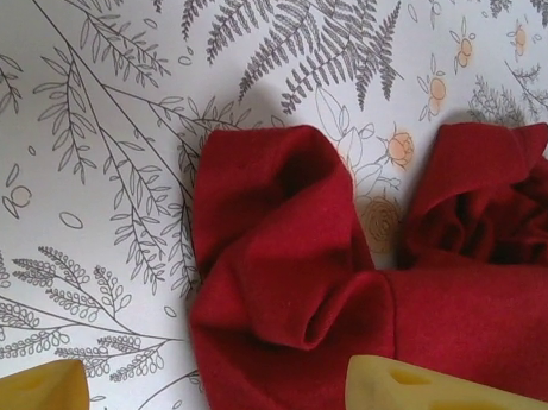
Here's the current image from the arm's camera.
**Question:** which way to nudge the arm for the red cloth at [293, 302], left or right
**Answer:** right

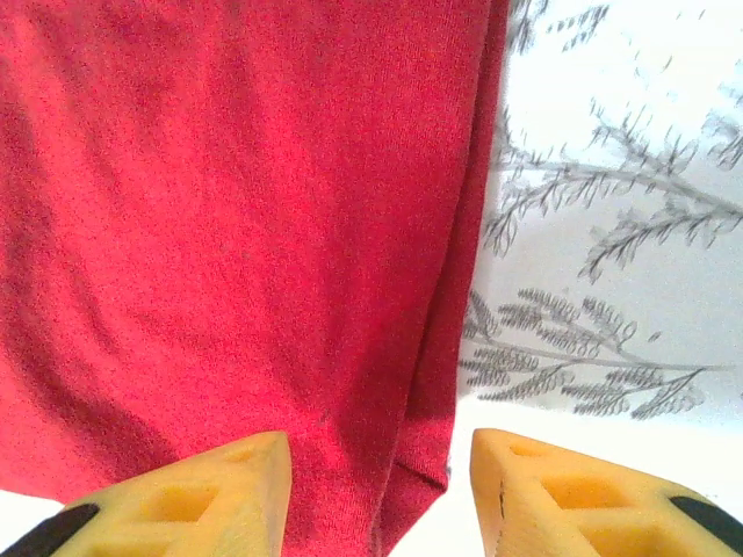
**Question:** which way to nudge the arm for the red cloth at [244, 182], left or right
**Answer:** left

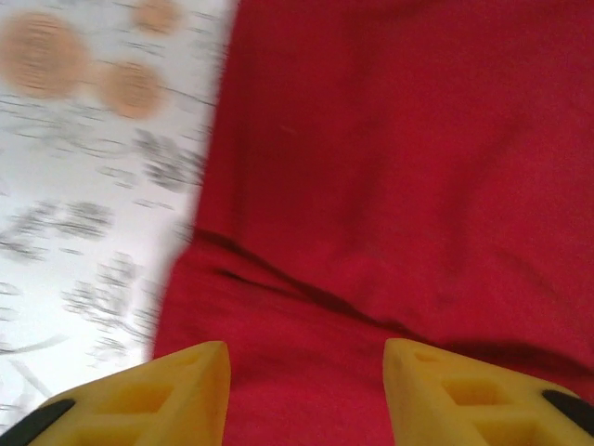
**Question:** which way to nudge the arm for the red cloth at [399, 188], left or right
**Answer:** right

